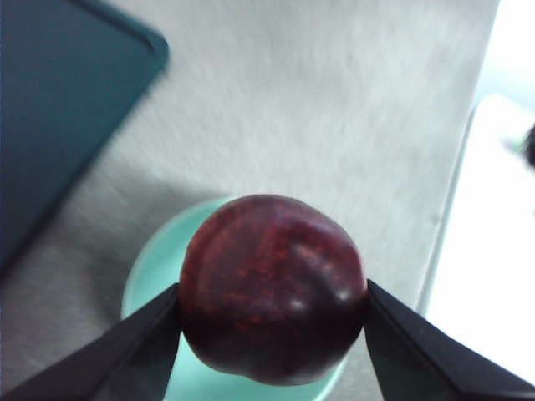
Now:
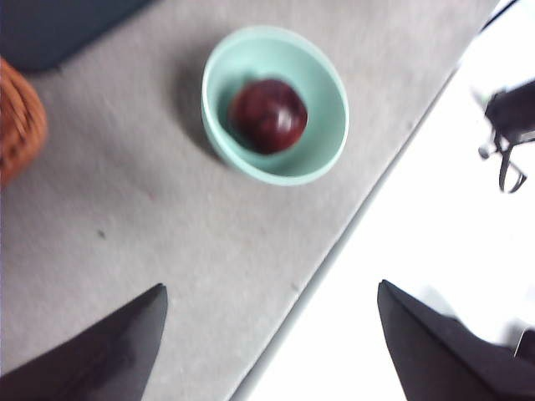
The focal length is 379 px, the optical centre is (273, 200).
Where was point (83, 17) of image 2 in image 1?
out of view
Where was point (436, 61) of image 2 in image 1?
[443, 121]
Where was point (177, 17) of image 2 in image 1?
[99, 201]
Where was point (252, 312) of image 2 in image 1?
out of view
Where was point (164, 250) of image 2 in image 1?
out of view
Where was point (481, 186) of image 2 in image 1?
out of view
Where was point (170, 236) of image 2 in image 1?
out of view
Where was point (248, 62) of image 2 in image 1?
hidden
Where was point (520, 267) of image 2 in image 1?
out of view
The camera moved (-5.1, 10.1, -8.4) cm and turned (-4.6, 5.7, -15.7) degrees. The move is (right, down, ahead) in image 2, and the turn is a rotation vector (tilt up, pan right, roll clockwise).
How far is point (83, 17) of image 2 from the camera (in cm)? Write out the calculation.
In image 1: out of view, so can't triangulate
Depth ≈ 28.4 cm
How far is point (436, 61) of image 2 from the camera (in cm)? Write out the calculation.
In image 1: (443, 121)
Lens distortion: small
Corrected for the turn = (443, 121) rotated by (4.6, -5.7, 15.7) degrees = (420, 136)
Shift in y = 136 − 61 = 75 px
Pixels from centre = 136 − 200 = -64 px
Depth = (focal length × move down − pixels from centre × move ahead) / shift = (379 × 10.1 − (-64) × (-8.4)) / 75 = (3827.9 − 537.6) / 75 = 3290.3 / 75 = 43.9 cm
